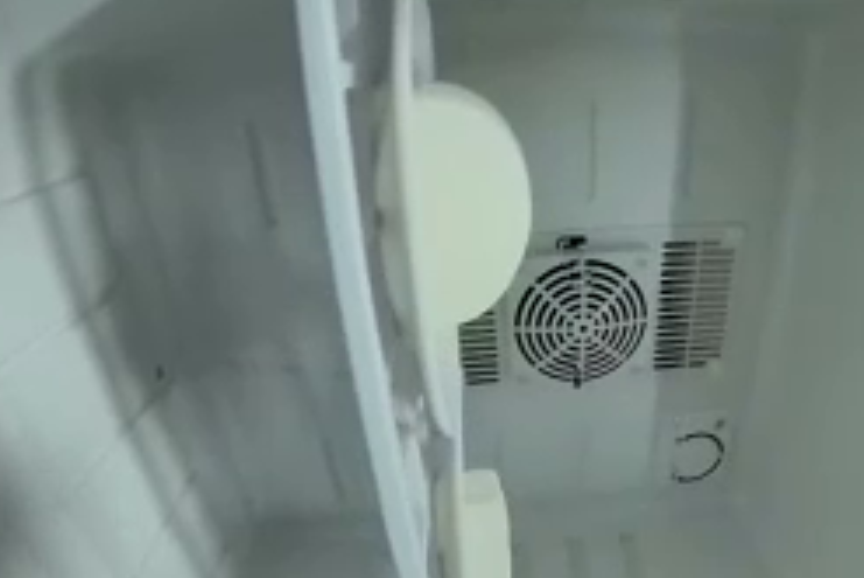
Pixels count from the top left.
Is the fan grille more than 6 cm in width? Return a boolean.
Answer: true
